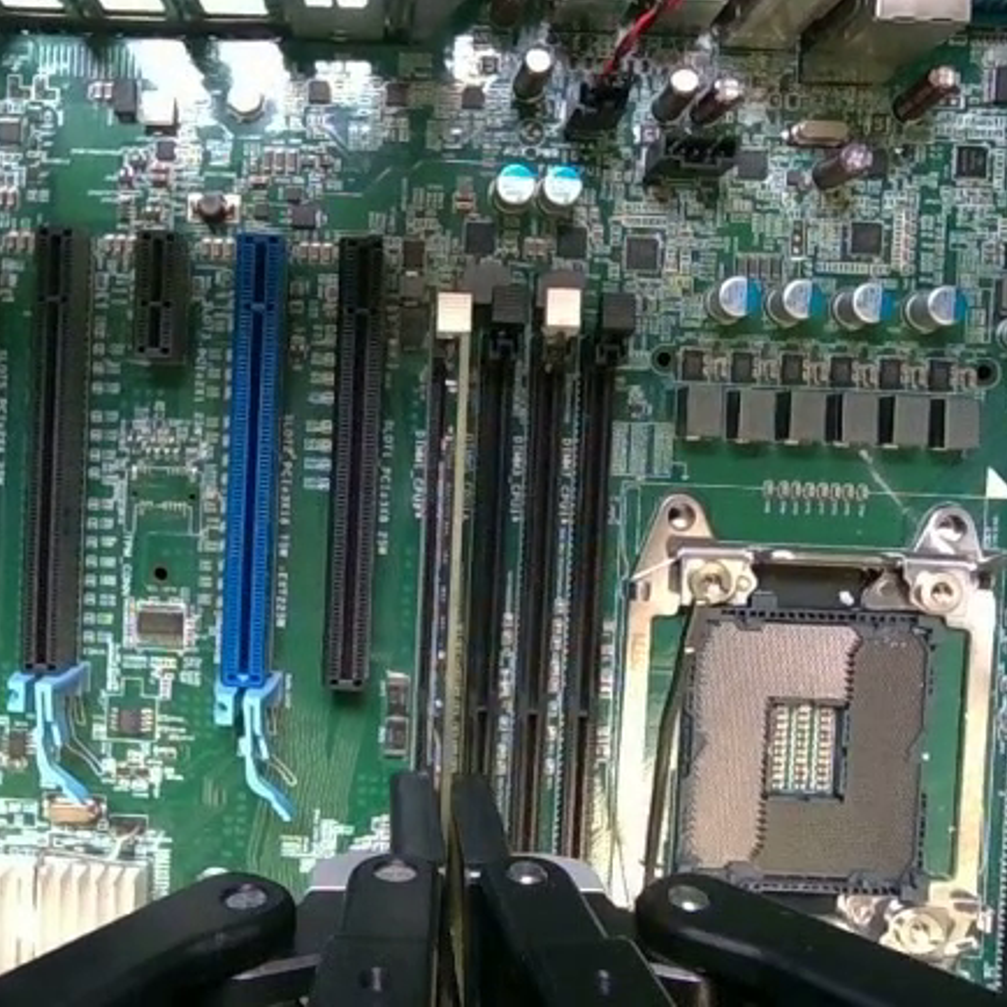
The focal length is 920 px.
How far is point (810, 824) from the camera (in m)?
0.188
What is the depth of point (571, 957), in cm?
8.1
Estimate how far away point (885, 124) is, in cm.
18.7
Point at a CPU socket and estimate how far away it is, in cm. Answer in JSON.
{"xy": [801, 752], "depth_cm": 18.8}
